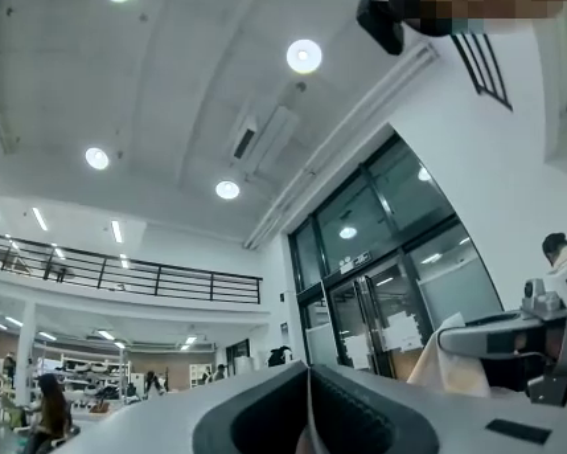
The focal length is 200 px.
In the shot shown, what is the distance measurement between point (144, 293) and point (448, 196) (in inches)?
213.04

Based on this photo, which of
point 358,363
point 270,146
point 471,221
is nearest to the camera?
point 471,221

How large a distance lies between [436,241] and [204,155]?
5.074 metres

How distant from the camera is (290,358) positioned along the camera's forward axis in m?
3.153

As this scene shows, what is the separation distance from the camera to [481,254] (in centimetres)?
146.1

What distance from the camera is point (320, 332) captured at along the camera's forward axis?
3419 millimetres

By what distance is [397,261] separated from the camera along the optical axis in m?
2.524

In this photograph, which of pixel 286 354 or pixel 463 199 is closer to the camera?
pixel 463 199

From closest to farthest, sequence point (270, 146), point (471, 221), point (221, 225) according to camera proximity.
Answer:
point (471, 221) < point (270, 146) < point (221, 225)

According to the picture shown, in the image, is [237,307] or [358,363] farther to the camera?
[237,307]

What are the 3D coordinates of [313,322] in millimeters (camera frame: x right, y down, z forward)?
(613, 1957, 3748)

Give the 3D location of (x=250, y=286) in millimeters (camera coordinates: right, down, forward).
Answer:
(-895, 1549, 5080)

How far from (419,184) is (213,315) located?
4.659 metres

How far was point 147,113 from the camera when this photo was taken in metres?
3.741

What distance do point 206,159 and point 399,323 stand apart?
17.367 feet

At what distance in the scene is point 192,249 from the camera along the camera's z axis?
4.914 metres

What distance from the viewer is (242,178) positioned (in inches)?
198.99

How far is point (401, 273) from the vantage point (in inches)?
95.19

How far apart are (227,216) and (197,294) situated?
2367mm

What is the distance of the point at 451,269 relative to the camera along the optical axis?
73.78 inches

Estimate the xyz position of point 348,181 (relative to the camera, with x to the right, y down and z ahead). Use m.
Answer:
(1.305, -0.952, 3.989)

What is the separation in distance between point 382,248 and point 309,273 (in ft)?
6.482

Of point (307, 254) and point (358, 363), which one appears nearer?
point (358, 363)
